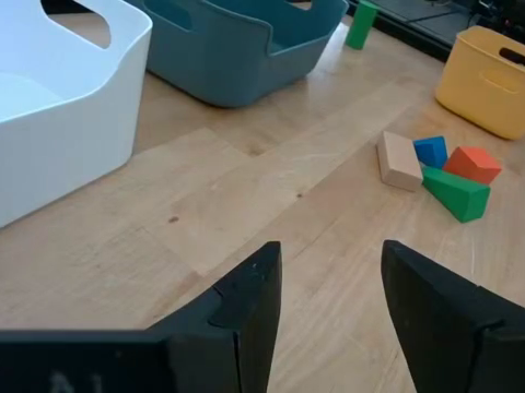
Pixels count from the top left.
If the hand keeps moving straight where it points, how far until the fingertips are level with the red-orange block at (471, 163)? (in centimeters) Around 18.7 cm forward.
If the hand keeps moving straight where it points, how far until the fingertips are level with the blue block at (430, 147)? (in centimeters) Around 21.8 cm forward.
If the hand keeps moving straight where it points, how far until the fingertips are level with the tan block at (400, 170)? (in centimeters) Around 16.8 cm forward.
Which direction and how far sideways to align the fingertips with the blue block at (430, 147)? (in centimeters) Close to 11.0 cm to the right.
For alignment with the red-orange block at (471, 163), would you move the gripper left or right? Right, judging by the image.
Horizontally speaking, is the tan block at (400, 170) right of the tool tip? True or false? True.
